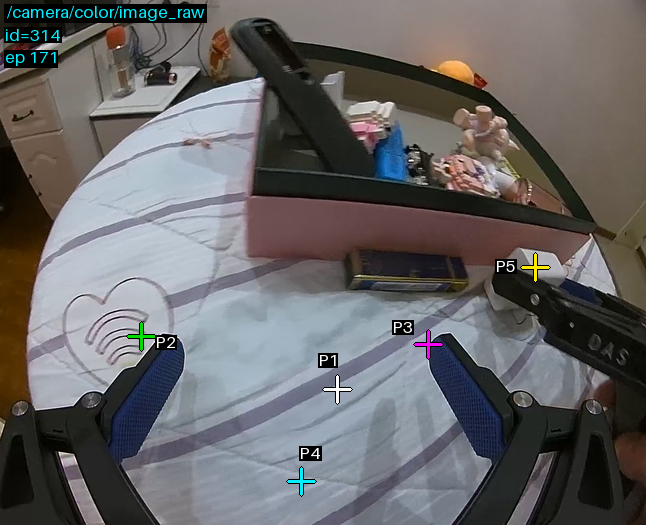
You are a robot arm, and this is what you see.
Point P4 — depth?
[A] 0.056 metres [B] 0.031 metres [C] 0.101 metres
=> [C] 0.101 metres
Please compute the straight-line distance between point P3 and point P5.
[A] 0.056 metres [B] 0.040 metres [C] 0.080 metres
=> [C] 0.080 metres
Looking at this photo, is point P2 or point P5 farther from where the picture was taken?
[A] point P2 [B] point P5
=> [B] point P5
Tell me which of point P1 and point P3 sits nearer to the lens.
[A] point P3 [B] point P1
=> [B] point P1
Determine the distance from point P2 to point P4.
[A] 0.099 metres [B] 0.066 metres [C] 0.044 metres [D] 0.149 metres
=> [A] 0.099 metres
